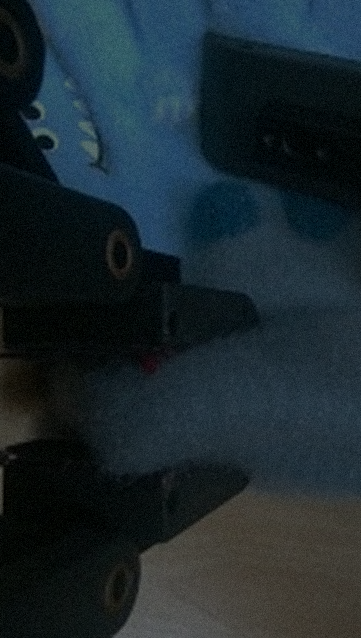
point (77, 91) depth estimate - 128 mm.
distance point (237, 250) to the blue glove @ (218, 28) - 46 mm.
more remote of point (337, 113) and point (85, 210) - Point (337, 113).
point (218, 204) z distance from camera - 125 mm.
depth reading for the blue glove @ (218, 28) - 121 mm.
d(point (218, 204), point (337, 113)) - 30 mm.
